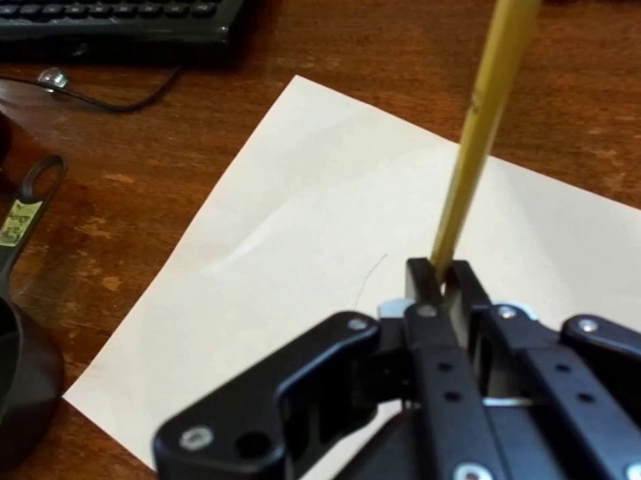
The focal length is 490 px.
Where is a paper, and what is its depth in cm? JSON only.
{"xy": [318, 214], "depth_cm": 26.7}
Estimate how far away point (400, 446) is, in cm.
8.5
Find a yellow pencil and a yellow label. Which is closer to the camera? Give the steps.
Yellow pencil: pixel (496, 59), depth ≈ 9.6 cm
Yellow label: pixel (25, 211), depth ≈ 25.3 cm
Depths: 9.6 < 25.3
Closer to the camera: yellow pencil
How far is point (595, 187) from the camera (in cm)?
24.5
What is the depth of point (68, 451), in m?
0.24
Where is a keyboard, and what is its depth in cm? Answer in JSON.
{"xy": [164, 32], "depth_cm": 30.9}
